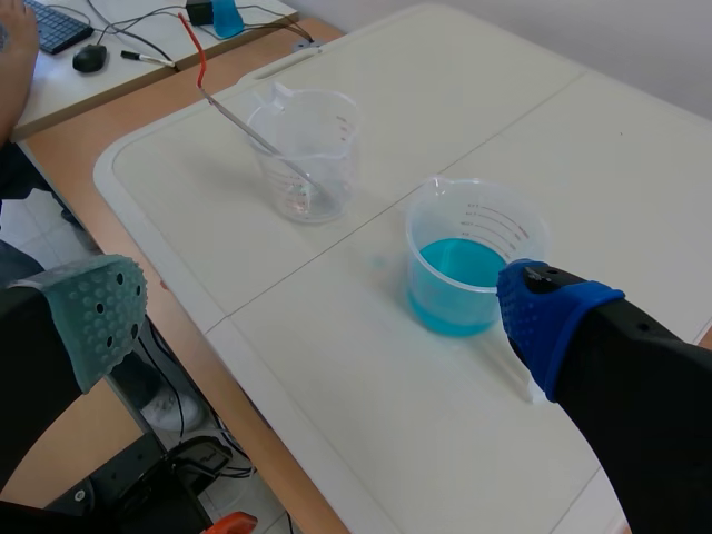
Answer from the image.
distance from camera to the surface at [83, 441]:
19 in
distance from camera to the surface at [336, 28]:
41 in
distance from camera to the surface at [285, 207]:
15 in
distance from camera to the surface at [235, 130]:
19 in
